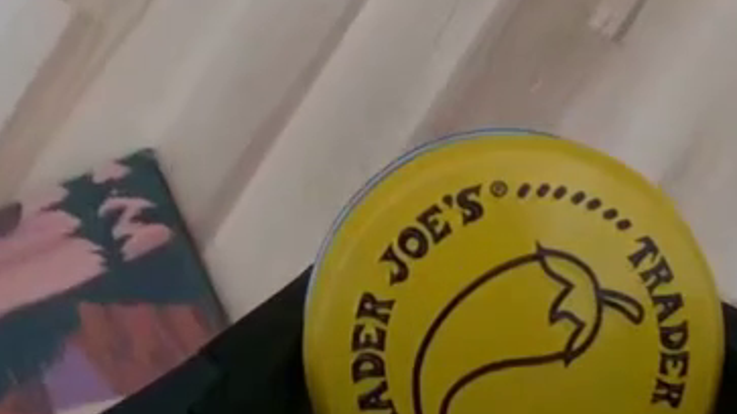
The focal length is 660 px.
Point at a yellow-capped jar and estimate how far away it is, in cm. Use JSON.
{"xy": [514, 331], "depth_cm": 7.2}
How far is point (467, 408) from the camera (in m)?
0.072
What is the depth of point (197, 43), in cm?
29.4
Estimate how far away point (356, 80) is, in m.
0.298
